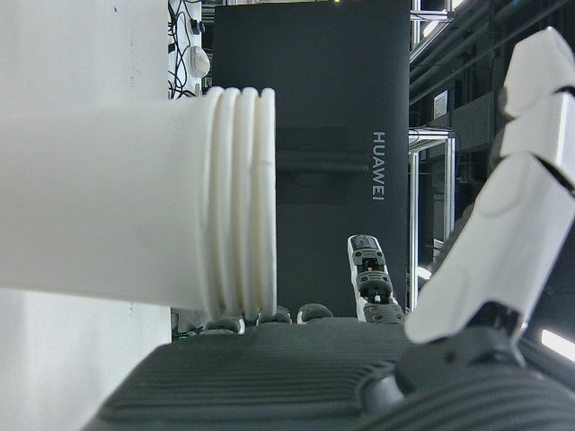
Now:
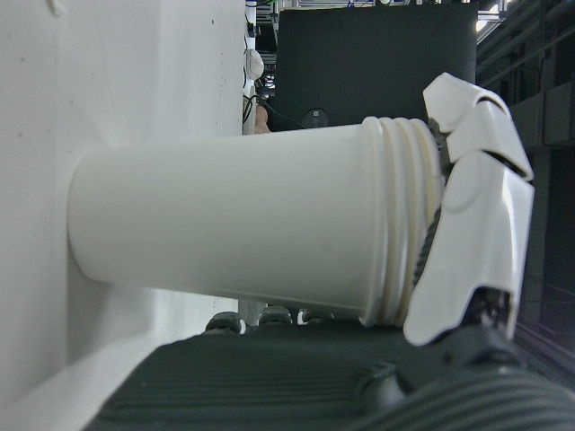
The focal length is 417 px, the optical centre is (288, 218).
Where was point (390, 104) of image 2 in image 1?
[326, 99]
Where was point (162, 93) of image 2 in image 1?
[35, 81]
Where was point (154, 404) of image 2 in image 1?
on the gripper
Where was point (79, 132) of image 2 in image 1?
out of view
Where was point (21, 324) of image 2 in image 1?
out of view
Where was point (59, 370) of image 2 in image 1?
out of view
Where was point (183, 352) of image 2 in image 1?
on the gripper
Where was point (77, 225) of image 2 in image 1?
out of view
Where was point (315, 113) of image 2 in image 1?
hidden
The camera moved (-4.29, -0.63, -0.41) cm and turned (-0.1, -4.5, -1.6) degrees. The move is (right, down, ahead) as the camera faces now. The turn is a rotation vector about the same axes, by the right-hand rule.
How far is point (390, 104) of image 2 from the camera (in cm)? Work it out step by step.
Same point in image 1: (326, 99)
Lens distortion: small
With the camera's turn undone = (326, 99) rotated by (0.1, 4.5, 1.6) degrees = (363, 99)
Shift in x = 363 − 390 = -27 px
Pixels from centre = 363 − 288 = 75 px
Depth = (focal length × move right − pixels from centre × move ahead) ÷ shift = (417 × (-4.29) − 75 × (-0.41)) ÷ (-27) = (-1788.93 − (-30.75)) ÷ (-27) = -1758.18 ÷ (-27) = 65.1 cm
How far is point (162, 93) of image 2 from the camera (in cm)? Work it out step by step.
Same point in image 1: (35, 81)
Lens distortion: small
With the camera's turn undone = (35, 81) rotated by (0.1, 4.5, 1.6) degrees = (81, 80)
Shift in x = 81 − 162 = -81 px
Pixels from centre = 81 − 288 = -207 px
Depth = (focal length × move right − pixels from centre × move ahead) ÷ shift = (417 × (-4.29) − (-207) × (-0.41)) ÷ (-81) = (-1788.93 − 84.87) ÷ (-81) = -1873.8 ÷ (-81) = 23.1 cm
